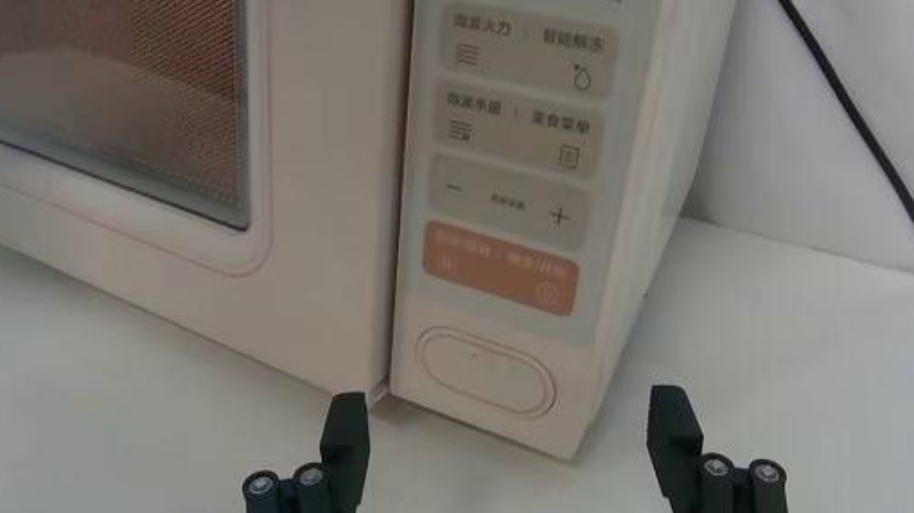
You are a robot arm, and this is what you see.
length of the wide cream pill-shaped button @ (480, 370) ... 5.7 cm
